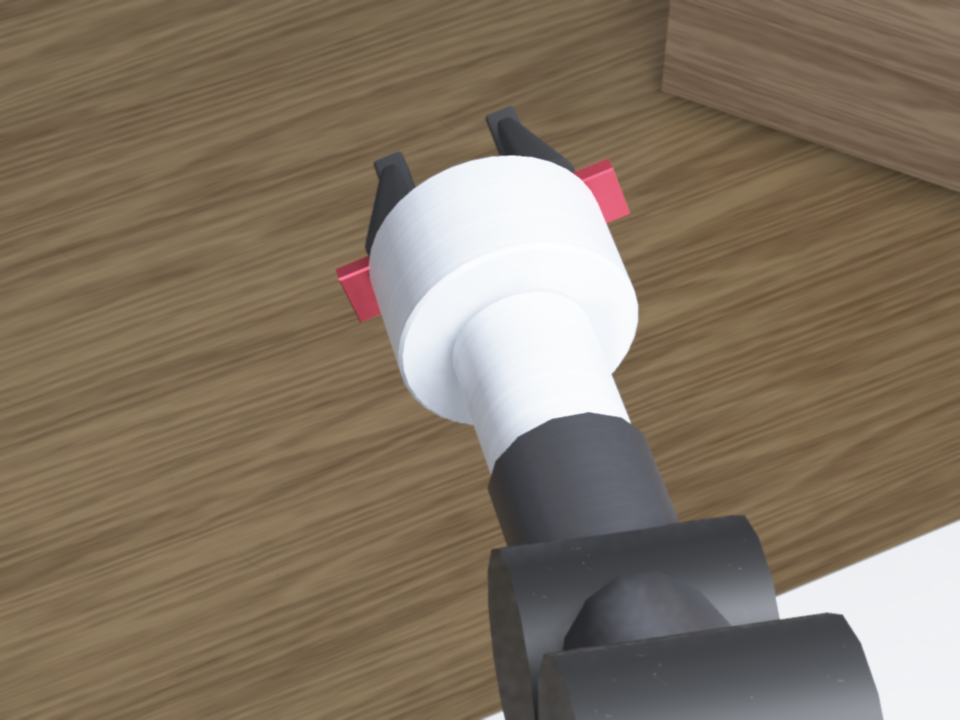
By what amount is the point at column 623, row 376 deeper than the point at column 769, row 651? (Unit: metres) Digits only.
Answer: 1.82
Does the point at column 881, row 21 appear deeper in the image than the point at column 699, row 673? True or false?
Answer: True.
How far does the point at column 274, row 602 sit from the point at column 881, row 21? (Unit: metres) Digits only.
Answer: 0.70
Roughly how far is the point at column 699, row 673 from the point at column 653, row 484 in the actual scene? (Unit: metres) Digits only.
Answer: 0.18
